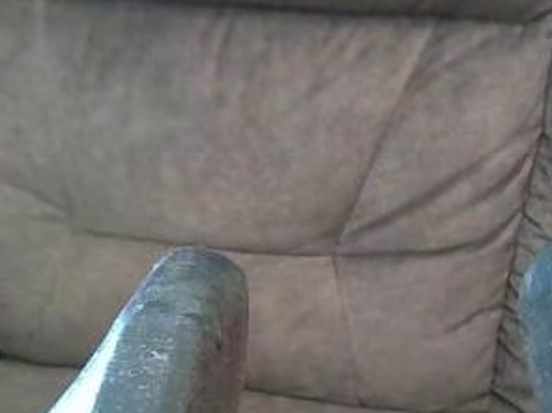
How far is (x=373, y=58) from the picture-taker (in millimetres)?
598

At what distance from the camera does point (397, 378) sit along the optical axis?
0.617 m

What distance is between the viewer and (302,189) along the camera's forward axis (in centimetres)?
60.9

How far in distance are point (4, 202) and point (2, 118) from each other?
7.0 centimetres

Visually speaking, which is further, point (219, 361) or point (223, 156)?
point (223, 156)

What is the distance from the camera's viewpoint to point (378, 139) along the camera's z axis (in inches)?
23.54

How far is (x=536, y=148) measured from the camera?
1.921 feet

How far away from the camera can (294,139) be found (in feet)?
1.991

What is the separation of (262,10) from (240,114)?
3.35 inches

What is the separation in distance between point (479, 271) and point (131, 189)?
291 millimetres

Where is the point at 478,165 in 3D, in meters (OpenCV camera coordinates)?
(0.160, -0.033, 0.590)

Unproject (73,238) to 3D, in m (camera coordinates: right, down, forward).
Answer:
(-0.167, 0.027, 0.650)

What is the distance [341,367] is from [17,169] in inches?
12.37

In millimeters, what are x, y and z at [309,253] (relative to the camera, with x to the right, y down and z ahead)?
(29, 38, 617)

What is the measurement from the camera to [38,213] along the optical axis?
652 millimetres

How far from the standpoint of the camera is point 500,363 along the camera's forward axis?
62.0 centimetres

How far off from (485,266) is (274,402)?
0.207m

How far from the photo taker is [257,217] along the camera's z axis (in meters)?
0.616

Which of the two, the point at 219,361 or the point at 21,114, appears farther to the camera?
the point at 21,114

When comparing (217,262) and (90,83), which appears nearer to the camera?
(217,262)

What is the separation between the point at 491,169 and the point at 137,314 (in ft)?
1.787
